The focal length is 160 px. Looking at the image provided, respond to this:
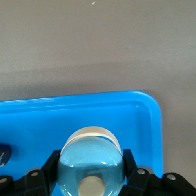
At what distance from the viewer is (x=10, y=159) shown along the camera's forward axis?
279 millimetres

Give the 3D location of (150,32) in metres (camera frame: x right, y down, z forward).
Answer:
(0.076, -0.096, 0.227)

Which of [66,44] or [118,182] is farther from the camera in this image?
[66,44]

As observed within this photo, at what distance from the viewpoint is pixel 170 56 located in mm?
229

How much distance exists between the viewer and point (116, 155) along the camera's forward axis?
12.7 centimetres

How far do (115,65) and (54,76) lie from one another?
0.10 m

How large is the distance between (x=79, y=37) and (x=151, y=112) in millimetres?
152

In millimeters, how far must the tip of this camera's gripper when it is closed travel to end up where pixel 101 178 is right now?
48

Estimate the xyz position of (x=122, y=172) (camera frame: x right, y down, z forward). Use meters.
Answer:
(0.020, 0.060, 0.126)

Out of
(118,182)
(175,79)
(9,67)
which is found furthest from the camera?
(9,67)

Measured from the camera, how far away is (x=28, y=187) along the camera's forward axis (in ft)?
0.31

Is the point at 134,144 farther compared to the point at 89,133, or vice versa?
the point at 134,144

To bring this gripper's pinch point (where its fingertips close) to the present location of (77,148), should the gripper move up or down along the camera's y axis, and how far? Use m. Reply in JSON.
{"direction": "up", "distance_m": 0.020}

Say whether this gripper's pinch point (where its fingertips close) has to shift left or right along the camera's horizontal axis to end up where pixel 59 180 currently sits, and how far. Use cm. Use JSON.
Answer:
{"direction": "left", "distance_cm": 2.4}

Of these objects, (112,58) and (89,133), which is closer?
(89,133)

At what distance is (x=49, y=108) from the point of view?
0.826 feet

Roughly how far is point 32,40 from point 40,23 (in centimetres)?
2.9

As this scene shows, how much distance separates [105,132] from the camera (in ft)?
0.48

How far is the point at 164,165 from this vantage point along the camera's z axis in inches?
10.02

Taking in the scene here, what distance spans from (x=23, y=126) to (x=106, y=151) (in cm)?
19.3

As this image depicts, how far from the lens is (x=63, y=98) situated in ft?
0.72

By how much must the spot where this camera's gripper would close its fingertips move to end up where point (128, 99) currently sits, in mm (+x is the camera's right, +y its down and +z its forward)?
(48, -59, 48)

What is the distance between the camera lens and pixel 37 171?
11.5cm

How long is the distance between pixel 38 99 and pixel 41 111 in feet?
0.14

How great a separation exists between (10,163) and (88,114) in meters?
0.17

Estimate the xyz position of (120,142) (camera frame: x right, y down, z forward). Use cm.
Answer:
(3.6, 7.2, 25.3)

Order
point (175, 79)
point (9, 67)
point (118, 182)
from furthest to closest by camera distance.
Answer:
point (9, 67) → point (175, 79) → point (118, 182)
